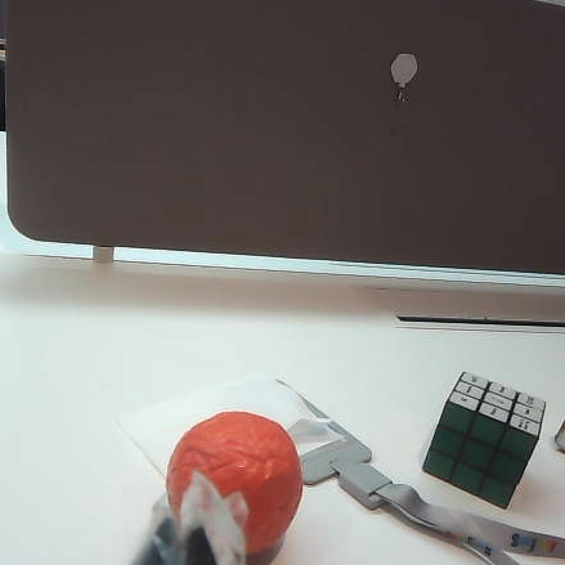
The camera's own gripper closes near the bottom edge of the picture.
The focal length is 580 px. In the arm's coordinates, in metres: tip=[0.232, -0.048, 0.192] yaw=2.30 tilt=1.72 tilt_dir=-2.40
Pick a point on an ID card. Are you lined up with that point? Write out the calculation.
ID card: pixel (318, 436)
Where the gripper would land if lowered straight down: below the image
Gap right in the image: about 0.085 m
Gap up in the image: about 0.282 m
Image right, in the arm's axes = (cos(yaw), sin(yaw)) = (cos(2.30), sin(2.30)) = (-0.666, 0.746)
Image up, in the arm's axes = (-sin(yaw), cos(yaw)) = (-0.746, -0.666)
Move = gap right * image right + gap up * image up = 0.085 * (-0.666, 0.746) + 0.282 * (-0.746, -0.666) = (-0.267, -0.124) m
Goal = tip + move = (0.232, -0.048) + (-0.267, -0.124) = (-0.035, -0.172) m
Length of the move = sqrt((-0.267)^2 + (-0.124)^2) = 0.294 m
Lined up (within 0.02 m)? 0.294 >= 0.02, so no
